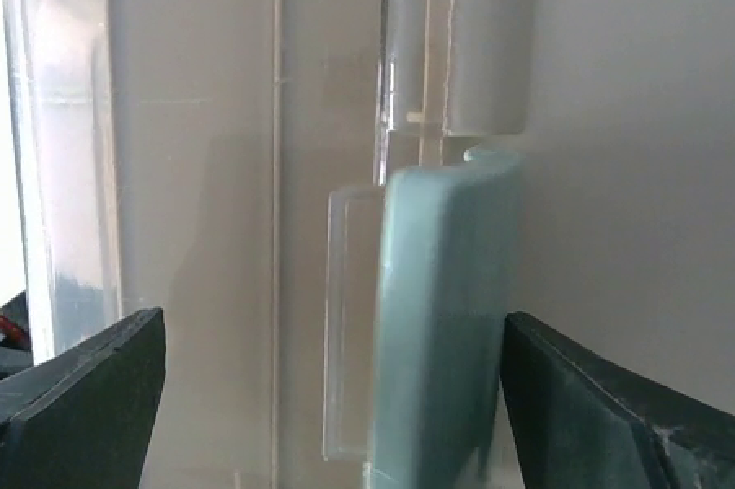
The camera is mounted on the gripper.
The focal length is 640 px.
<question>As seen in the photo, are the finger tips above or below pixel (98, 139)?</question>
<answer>below</answer>
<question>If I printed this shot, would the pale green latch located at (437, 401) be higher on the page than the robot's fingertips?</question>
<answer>no</answer>
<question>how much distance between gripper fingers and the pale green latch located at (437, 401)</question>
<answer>4.4 cm</answer>
